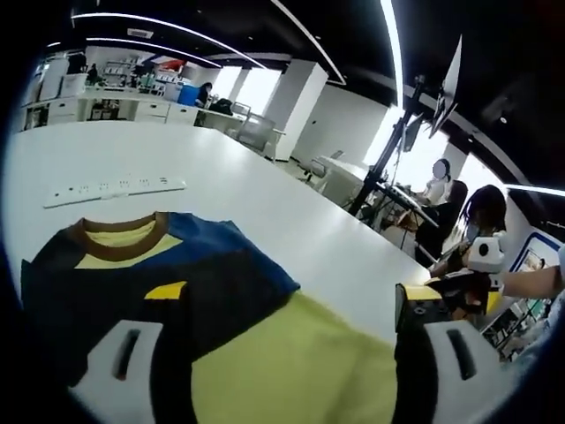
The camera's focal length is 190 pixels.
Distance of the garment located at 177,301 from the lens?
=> 0.08 m
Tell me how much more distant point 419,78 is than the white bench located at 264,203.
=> 0.17 m
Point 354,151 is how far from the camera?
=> 4.31 m
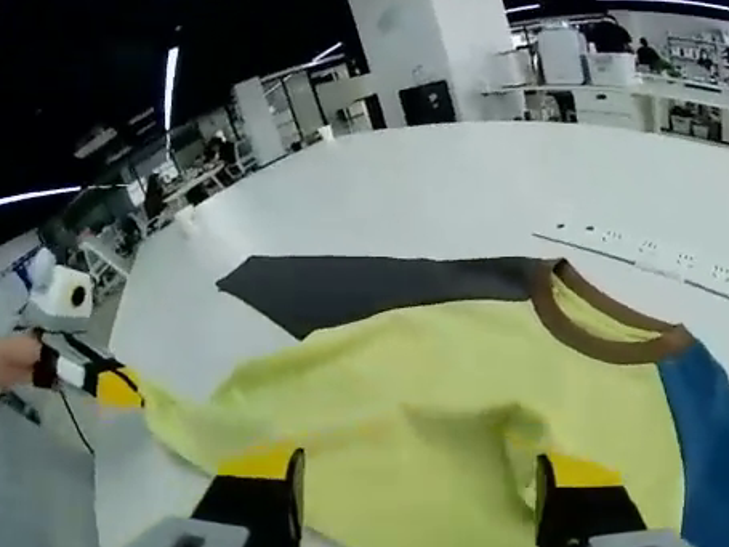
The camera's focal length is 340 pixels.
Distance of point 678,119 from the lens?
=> 2.36 m
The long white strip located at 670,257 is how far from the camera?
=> 0.22 m
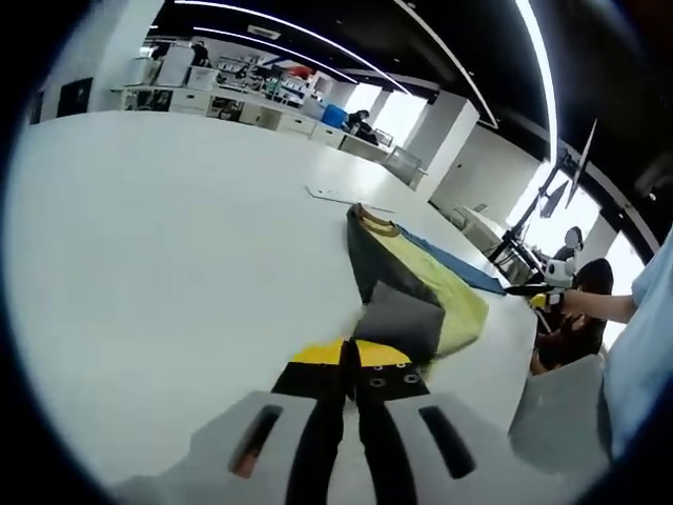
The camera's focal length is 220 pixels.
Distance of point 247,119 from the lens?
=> 3.52 m
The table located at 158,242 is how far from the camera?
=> 0.18 m
